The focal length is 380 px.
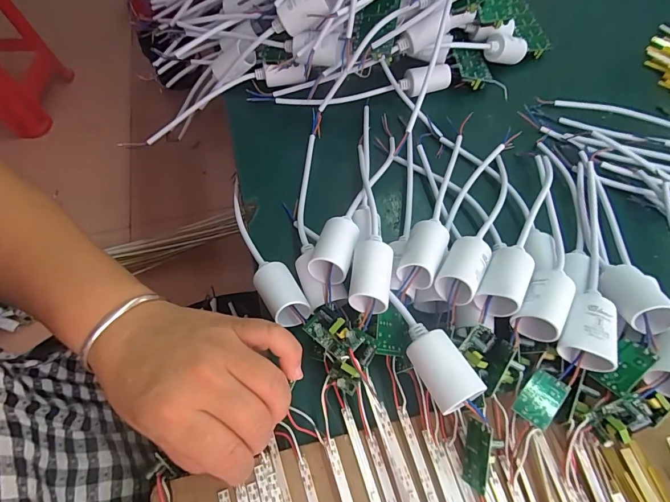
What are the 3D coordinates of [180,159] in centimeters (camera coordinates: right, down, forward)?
(-62.2, -36.9, 151.6)

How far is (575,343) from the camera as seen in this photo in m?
0.23

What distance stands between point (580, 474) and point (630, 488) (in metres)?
0.03

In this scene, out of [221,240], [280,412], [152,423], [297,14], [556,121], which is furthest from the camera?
[221,240]

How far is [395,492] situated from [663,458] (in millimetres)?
169

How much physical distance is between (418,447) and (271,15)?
387 millimetres

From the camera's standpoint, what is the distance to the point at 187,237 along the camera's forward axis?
1124mm

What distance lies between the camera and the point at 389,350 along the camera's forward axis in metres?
0.26

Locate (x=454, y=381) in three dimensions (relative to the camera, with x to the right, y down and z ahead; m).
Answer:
(0.069, 0.075, 0.217)

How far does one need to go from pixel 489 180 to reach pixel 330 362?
0.743 ft

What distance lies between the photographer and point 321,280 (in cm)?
26.9

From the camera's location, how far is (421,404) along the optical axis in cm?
25.1

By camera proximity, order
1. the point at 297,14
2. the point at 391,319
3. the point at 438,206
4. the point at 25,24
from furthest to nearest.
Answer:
the point at 25,24 > the point at 297,14 > the point at 438,206 > the point at 391,319

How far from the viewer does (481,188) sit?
0.34 meters

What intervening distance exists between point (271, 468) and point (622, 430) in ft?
0.70

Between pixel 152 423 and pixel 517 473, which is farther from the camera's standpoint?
pixel 517 473

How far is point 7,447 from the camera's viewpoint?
0.18 metres

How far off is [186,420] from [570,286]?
0.24 metres

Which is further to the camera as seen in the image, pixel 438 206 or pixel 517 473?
pixel 438 206

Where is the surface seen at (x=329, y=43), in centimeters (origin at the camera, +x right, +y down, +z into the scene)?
(-0.5, -20.0, 36.1)

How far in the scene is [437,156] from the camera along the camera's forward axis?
0.37 metres

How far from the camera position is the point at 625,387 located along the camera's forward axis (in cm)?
23.1
